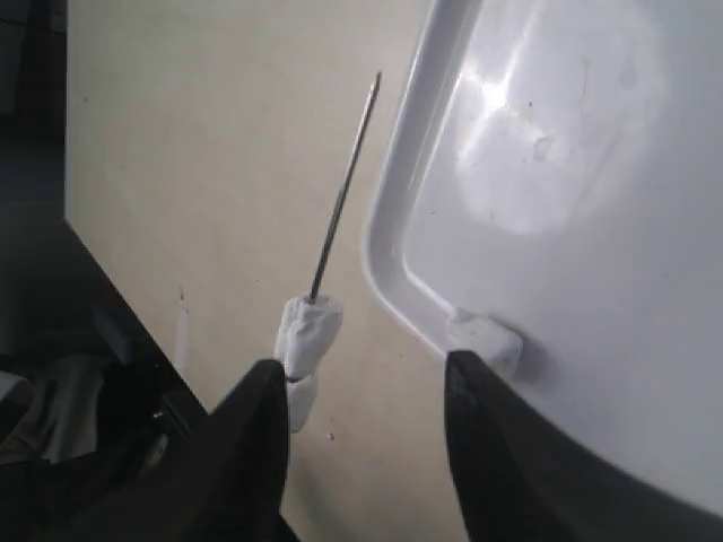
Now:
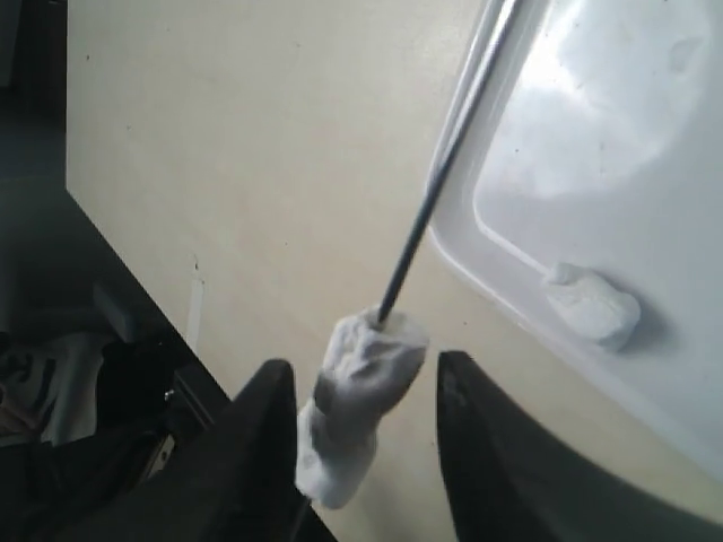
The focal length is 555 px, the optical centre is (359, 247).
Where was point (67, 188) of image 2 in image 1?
[65, 218]
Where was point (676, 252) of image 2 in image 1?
[544, 303]
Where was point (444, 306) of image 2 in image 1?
[383, 340]
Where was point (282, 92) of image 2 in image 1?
[253, 148]
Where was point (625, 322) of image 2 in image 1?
[505, 359]
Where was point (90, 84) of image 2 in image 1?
[87, 125]
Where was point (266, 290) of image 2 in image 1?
[241, 322]
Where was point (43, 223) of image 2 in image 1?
[44, 248]
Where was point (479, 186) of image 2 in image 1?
[406, 241]
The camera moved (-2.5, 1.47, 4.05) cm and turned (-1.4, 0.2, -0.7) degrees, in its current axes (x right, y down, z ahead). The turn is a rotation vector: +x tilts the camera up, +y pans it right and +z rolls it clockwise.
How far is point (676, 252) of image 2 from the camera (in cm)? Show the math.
In image 1: (544, 303)
Lens distortion: small
Without the rotation = (544, 303) rotated by (1.4, -0.2, 0.7) degrees = (541, 292)
Disparity in x = 541 − 676 = -135 px
Pixels from centre = 541 − 359 = 182 px
Depth = (focal length × move right − pixels from centre × move ahead) ÷ disparity = (555 × (-2.5) − 182 × 4.05) ÷ (-135) = (-1387.5 − 737.1) ÷ (-135) = -2124.6 ÷ (-135) = 15.7 cm
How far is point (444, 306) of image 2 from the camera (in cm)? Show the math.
In image 1: (383, 340)
Lens distortion: small
Without the rotation = (383, 340) rotated by (1.4, -0.2, 0.7) degrees = (380, 326)
Disparity in x = 380 − 444 = -64 px
Pixels from centre = 380 − 359 = 21 px
Depth = (focal length × move right − pixels from centre × move ahead) ÷ disparity = (555 × (-2.5) − 21 × 4.05) ÷ (-64) = (-1387.5 − 85.05) ÷ (-64) = -1472.55 ÷ (-64) = 23.0 cm
